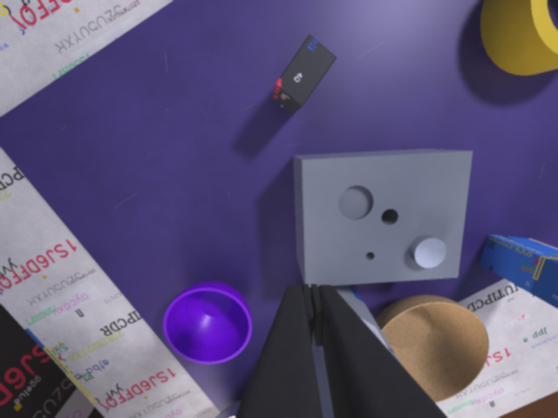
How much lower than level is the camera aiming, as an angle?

76°.

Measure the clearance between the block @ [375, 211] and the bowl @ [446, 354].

32 millimeters.

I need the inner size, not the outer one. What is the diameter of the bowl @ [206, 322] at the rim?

75 millimeters.

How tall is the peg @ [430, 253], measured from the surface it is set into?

8 millimeters.

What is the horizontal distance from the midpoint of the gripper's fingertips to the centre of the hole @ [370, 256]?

69 millimeters.

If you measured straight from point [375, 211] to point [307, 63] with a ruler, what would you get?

116 millimeters.

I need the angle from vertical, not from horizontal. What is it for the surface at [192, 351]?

8°.

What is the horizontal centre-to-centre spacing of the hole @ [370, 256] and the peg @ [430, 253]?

44 millimeters.

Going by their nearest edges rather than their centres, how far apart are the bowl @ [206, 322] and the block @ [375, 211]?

59 millimeters.

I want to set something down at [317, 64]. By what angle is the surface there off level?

0°.

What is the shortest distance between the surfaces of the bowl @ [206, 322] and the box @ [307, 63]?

166 millimeters.

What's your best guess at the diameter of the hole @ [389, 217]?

13 millimeters.

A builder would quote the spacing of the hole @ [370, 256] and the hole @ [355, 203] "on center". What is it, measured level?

46 millimeters.

